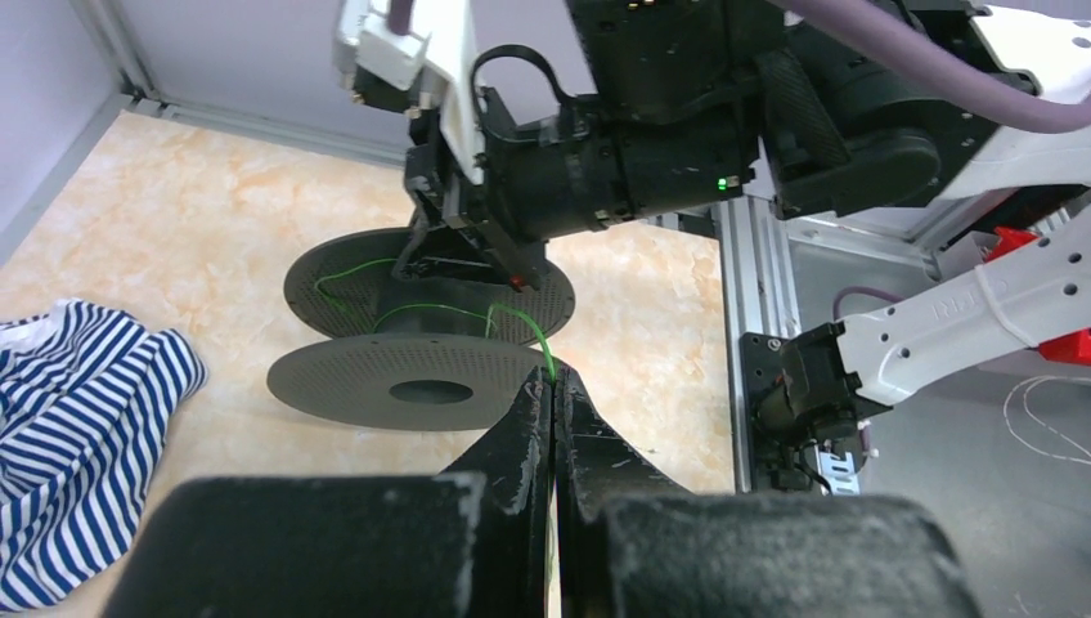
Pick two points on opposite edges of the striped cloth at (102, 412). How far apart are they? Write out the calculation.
Physical size ~ 20.4 cm
Opposite edges: (102, 308), (102, 568)
Size in the image = 568 - 308 = 260 px
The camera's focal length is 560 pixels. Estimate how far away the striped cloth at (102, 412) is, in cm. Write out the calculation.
Depth = focal length * physical size / size in the image = 560 * 20.4 / 260 = 43.9 cm
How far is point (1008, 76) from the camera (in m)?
0.201
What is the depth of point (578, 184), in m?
0.245
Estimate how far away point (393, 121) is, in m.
0.701
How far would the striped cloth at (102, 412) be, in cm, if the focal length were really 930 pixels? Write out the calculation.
Depth = focal length * physical size / size in the image = 930 * 20.4 / 260 = 73.0 cm
